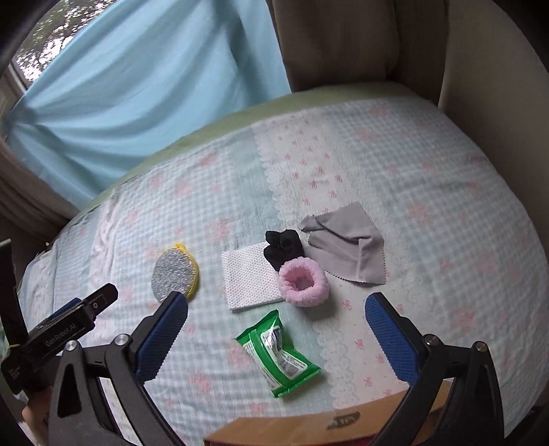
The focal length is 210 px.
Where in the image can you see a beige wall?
(497, 85)

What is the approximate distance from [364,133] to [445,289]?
1.104 feet

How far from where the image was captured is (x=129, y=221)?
450mm

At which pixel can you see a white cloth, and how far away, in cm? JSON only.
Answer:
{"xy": [250, 278], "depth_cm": 31.2}

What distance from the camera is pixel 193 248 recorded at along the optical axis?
14.33 inches

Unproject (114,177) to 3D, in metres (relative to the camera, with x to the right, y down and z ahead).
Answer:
(-0.772, -0.273, 0.770)

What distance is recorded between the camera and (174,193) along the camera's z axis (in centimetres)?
43.7

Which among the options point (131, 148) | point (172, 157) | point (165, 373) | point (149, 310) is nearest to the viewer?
point (165, 373)

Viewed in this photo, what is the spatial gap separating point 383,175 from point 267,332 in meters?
0.32

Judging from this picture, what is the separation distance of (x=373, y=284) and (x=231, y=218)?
0.852 feet

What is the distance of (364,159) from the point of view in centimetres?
35.4

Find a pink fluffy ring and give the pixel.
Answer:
[301, 281]

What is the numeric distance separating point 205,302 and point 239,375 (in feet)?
0.42

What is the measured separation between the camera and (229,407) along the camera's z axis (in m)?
0.23

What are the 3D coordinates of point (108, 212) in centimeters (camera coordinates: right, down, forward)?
(-50.3, -6.4, 48.8)

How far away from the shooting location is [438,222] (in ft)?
0.88

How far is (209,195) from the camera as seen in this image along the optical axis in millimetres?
406

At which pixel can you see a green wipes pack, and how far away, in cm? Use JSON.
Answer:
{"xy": [279, 356], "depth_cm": 23.0}

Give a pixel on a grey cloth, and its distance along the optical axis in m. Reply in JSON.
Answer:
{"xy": [350, 246], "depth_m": 0.298}

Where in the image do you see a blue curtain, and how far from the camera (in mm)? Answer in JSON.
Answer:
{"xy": [137, 85], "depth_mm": 487}

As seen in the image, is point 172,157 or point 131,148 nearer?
point 172,157

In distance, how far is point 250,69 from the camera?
0.59 m

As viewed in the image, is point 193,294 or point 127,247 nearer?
point 193,294
